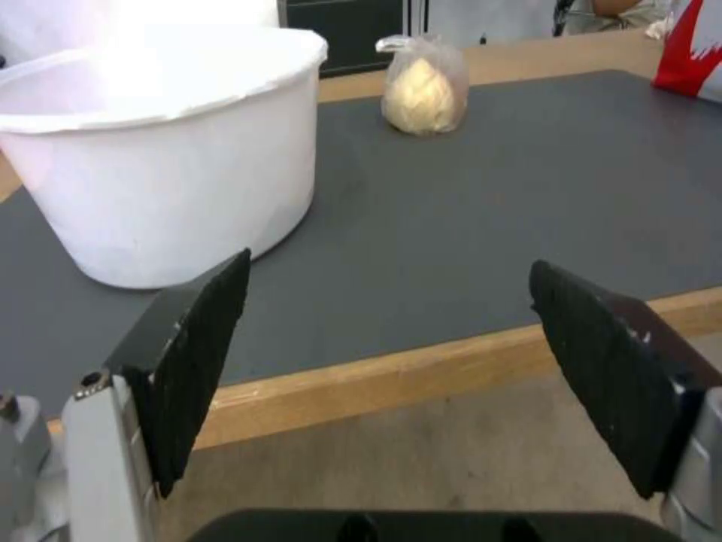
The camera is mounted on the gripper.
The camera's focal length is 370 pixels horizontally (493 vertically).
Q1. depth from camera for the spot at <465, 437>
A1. Around 105.9 cm.

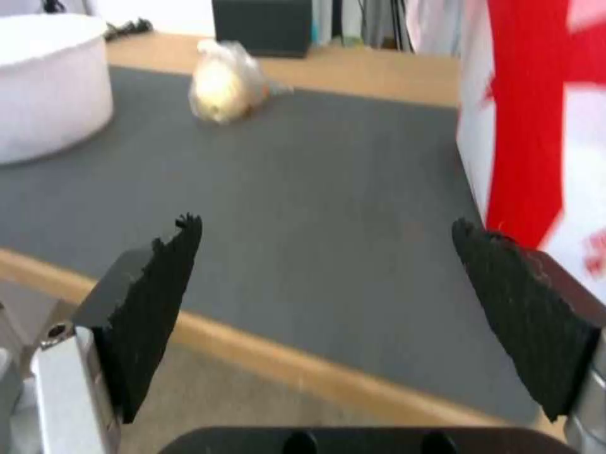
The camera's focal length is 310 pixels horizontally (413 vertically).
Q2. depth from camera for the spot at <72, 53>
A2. Around 35.7 cm.

